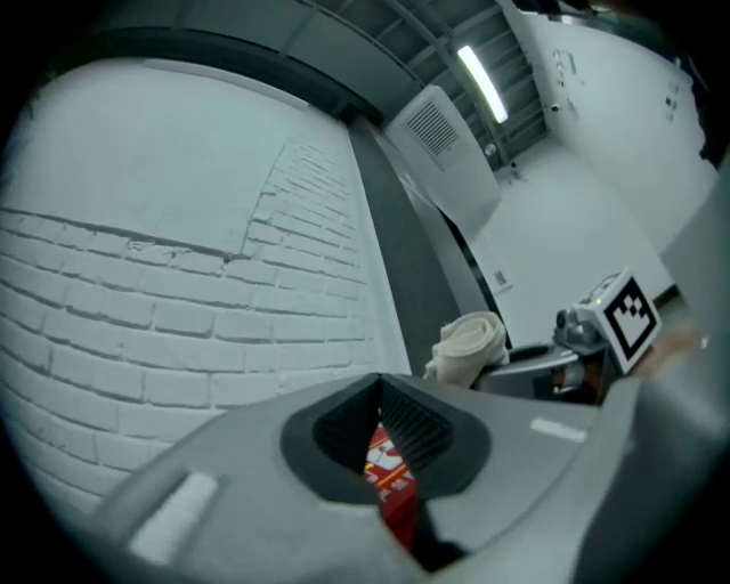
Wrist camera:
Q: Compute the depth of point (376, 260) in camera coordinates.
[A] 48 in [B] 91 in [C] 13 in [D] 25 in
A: [D]
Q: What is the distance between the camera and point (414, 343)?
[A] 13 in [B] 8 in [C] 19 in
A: [C]
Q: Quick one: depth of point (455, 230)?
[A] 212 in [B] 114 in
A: [B]
